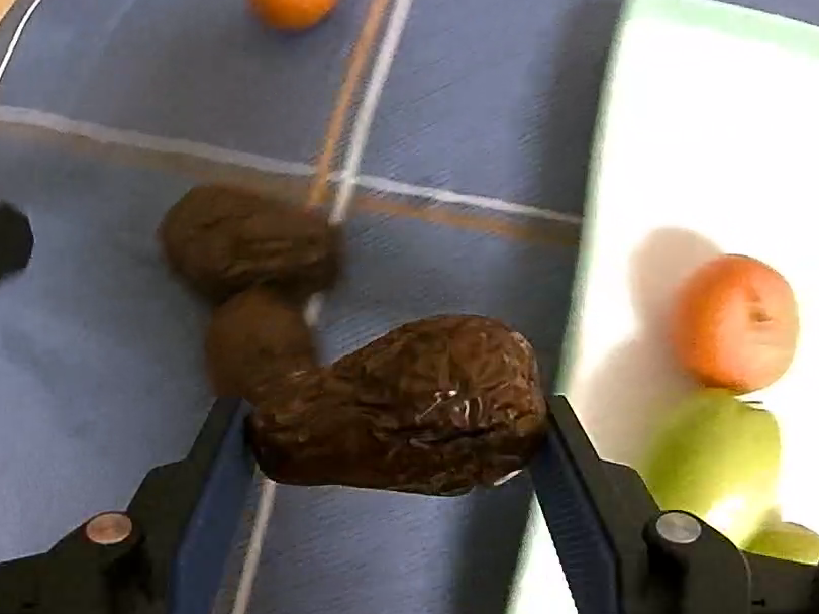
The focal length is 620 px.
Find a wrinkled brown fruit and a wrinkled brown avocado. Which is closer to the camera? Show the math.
Wrinkled brown fruit: at (228, 237), depth ≈ 17.7 cm
Wrinkled brown avocado: at (436, 406), depth ≈ 9.7 cm
Compare the depths: 9.7 < 17.7
Closer: wrinkled brown avocado
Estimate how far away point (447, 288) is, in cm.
18.9
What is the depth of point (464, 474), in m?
0.096
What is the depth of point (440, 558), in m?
0.161
